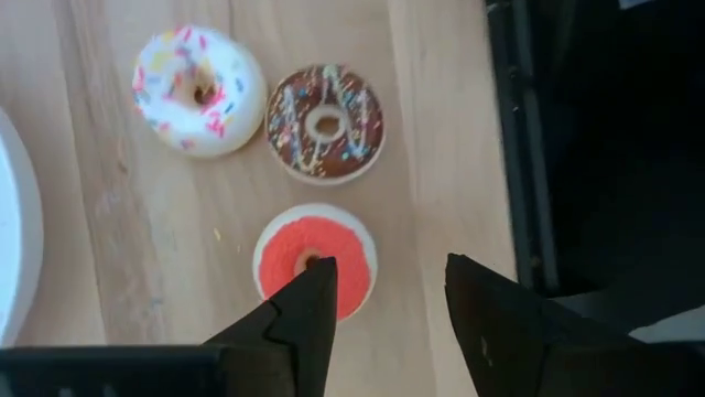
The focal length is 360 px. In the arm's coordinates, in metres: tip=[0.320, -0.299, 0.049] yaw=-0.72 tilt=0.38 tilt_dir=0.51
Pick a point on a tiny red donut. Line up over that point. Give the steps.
Tiny red donut: at (316, 233)
Where the gripper would land: (371, 251)
Gap right in the picture: about -0.021 m
Gap up in the picture: about 0.007 m
Picture right, in the arm's axes = (cos(yaw), sin(yaw)) = (cos(-0.72), sin(-0.72)) = (0.752, -0.659)
Picture up, in the arm's axes = (-sin(yaw), cos(yaw)) = (0.659, 0.752)
Move = gap right * picture right + gap up * picture up = -0.021 * (0.752, -0.659) + 0.007 * (0.659, 0.752) = (-0.011, 0.019) m
Goal = tip + move = (0.320, -0.299) + (-0.011, 0.019) = (0.309, -0.280) m
Length of the move = sqrt((-0.011)^2 + 0.019^2) = 0.022 m
Lined up to begin with (within 0.02 m)? 0.022 >= 0.02, so no
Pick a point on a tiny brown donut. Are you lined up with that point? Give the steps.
Tiny brown donut: at (324, 93)
Where the gripper would land: (371, 251)
Gap right in the picture: about -0.018 m
Gap up in the picture: about 0.063 m
Picture right, in the arm's axes = (cos(yaw), sin(yaw)) = (cos(-0.72), sin(-0.72)) = (0.752, -0.659)
Picture up, in the arm's axes = (-sin(yaw), cos(yaw)) = (0.659, 0.752)
Move = gap right * picture right + gap up * picture up = -0.018 * (0.752, -0.659) + 0.063 * (0.659, 0.752) = (0.028, 0.059) m
Goal = tip + move = (0.320, -0.299) + (0.028, 0.059) = (0.348, -0.240) m
Length of the move = sqrt(0.028^2 + 0.059^2) = 0.065 m
Lined up (within 0.02 m)? 0.065 >= 0.02, so no
